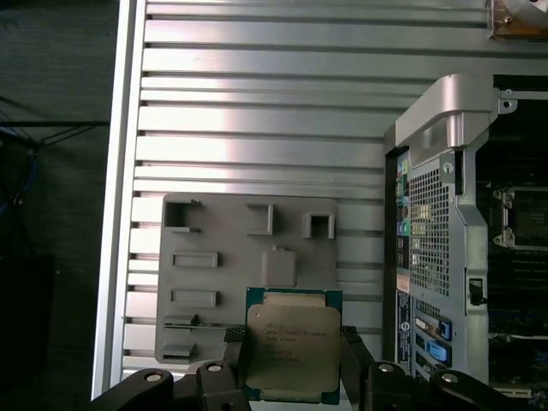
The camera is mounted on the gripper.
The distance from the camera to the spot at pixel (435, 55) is 44 centimetres.
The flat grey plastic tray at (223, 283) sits 42 centimetres from the camera.
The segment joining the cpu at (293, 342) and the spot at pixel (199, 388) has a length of 6 centimetres.
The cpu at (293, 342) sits 15 centimetres from the camera.
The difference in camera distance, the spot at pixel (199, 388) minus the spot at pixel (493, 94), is -16 centimetres.
